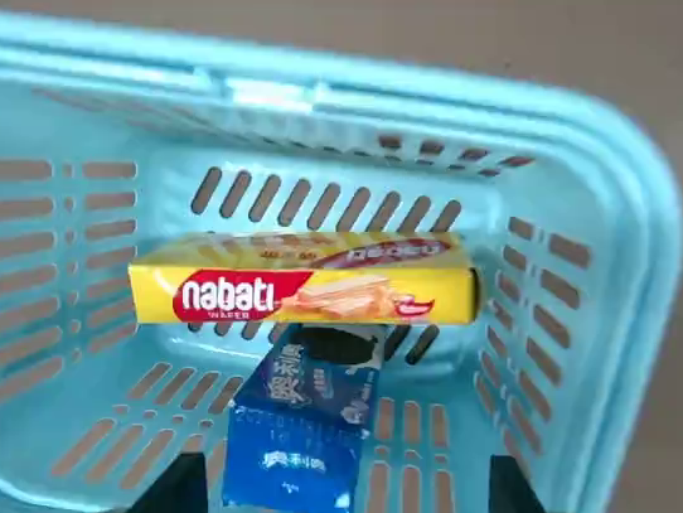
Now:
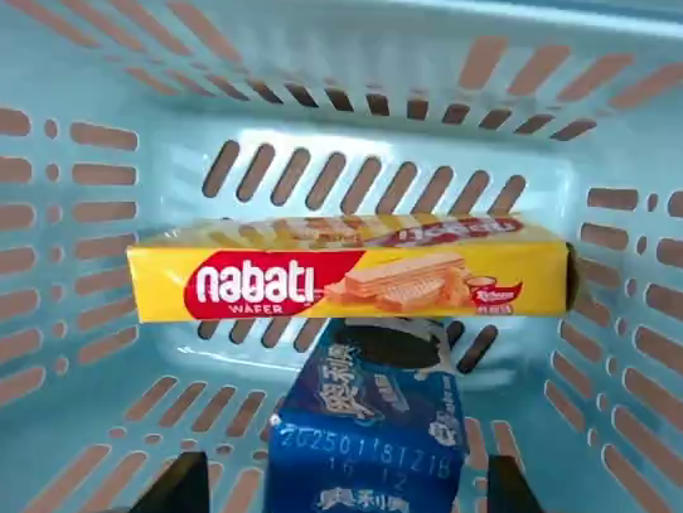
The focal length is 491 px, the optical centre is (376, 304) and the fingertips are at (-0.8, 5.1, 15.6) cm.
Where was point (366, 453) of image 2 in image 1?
[295, 428]
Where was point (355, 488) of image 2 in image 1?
[288, 452]
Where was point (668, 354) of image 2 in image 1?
[539, 359]
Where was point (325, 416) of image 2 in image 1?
[268, 401]
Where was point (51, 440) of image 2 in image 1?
[68, 414]
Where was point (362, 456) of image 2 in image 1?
[292, 430]
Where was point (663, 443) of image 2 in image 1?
[532, 425]
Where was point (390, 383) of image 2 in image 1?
[324, 376]
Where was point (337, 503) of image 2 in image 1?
[276, 462]
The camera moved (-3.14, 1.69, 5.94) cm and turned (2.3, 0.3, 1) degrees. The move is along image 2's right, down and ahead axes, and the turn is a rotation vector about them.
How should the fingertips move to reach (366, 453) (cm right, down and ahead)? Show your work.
Same point in image 1: (295, 428)
Lens distortion: small
With the camera's turn undone = (295, 428) rotated by (-2.3, -0.3, -1) degrees = (294, 451)
Disparity in x = 294 − 366 = -72 px
Pixels from centre = 294 − 376 = -82 px
Depth = (focal length × move right − pixels from centre × move ahead) / disparity = (491 × (-3.14) − (-82) × 5.94) / (-72) = (-1541.74 − (-487.08)) / (-72) = -1054.66 / (-72) = 14.6 cm
Right of the camera = (x − centre x) × depth / focal length = (366 − 376) × 14.6 / 491 = -0.3 cm
Down from the camera = (y − centre y) × depth / focal length = (453 − 304) × 14.6 / 491 = 4.4 cm
Offset = (right, down, depth) − fingertips = (-0.3, 4.4, 14.6) − (-0.8, 5.1, 15.6) = (0.5, -0.7, -1.0) cm
If I closed now, would that point be between the fingertips? yes
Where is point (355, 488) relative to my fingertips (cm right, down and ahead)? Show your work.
Same point in image 1: (288, 452)
Lens distortion: small
With the camera's turn undone = (288, 452) rotated by (-2.3, -0.3, -1) degrees = (287, 475)
Disparity in x = 287 − 355 = -68 px
Pixels from centre = 287 − 376 = -89 px
Depth = (focal length × move right − pixels from centre × move ahead) / disparity = (491 × (-3.14) − (-89) × 5.94) / (-68) = (-1541.74 − (-528.66)) / (-68) = -1013.08 / (-68) = 14.9 cm
Right of the camera = (x − centre x) × depth / focal length = (355 − 376) × 14.9 / 491 = -0.6 cm
Down from the camera = (y − centre y) × depth / focal length = (488 − 304) × 14.9 / 491 = 5.6 cm
Offset = (right, down, depth) − fingertips = (-0.6, 5.6, 14.9) − (-0.8, 5.1, 15.6) = (0.2, 0.5, -0.7) cm
If I closed now, would that point be between the fingertips? yes
